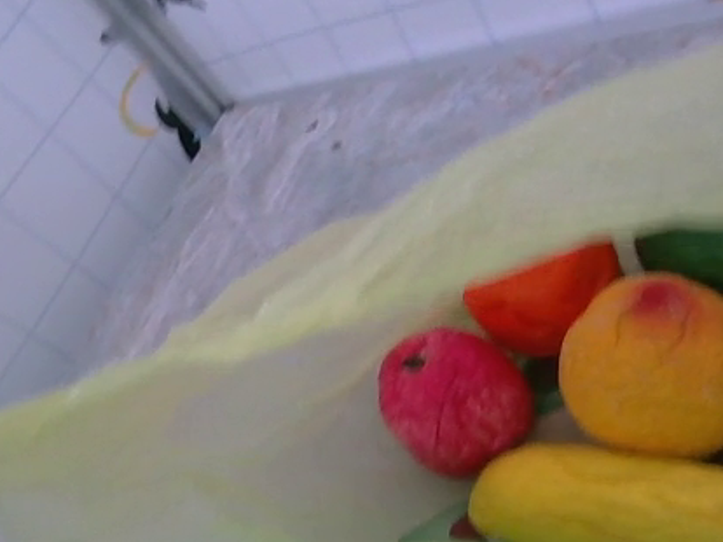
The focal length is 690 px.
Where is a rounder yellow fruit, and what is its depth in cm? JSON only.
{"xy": [661, 369], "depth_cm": 23.7}
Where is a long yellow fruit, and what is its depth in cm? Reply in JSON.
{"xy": [680, 527], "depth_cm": 22.4}
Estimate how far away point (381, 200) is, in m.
0.491
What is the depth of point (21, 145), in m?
0.652
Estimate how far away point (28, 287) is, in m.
0.672
